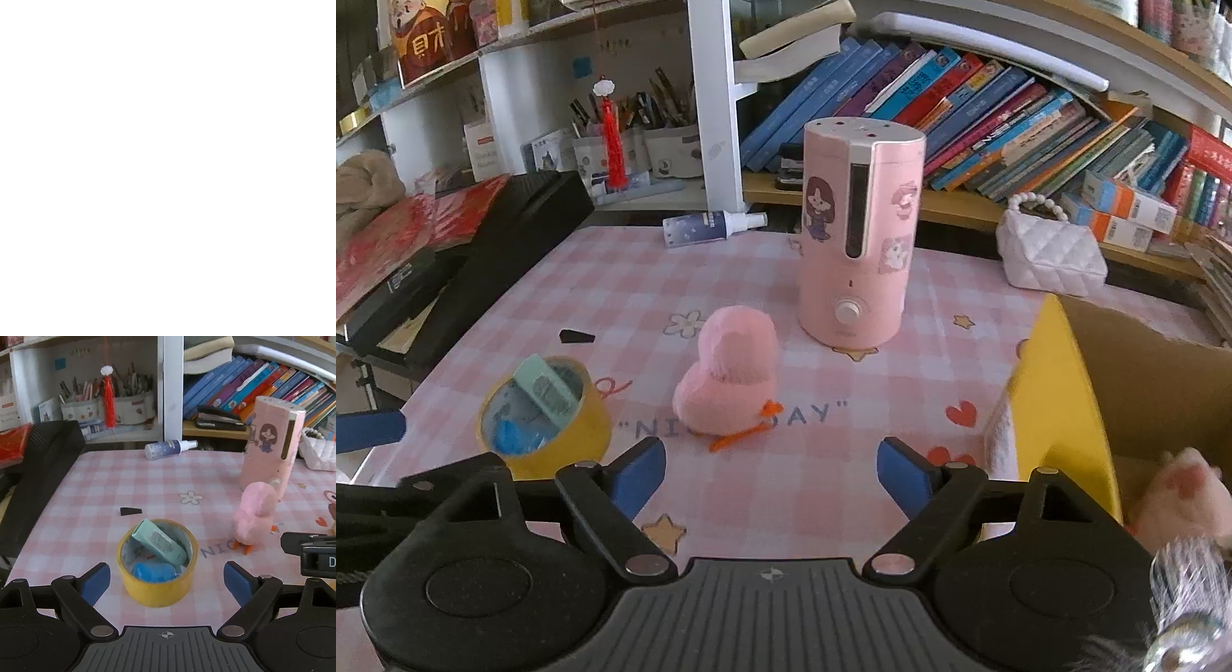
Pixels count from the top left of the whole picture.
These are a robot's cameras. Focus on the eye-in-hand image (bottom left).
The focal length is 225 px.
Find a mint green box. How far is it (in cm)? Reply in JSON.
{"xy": [160, 542], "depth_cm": 24.0}
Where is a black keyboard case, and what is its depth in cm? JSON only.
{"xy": [27, 485], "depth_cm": 33.3}
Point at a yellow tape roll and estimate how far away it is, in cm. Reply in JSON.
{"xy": [157, 586], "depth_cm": 19.5}
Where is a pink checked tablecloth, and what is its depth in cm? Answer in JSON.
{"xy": [108, 485], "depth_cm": 38.6}
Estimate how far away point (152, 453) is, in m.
0.442
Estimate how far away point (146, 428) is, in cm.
60.0
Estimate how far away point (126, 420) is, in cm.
60.4
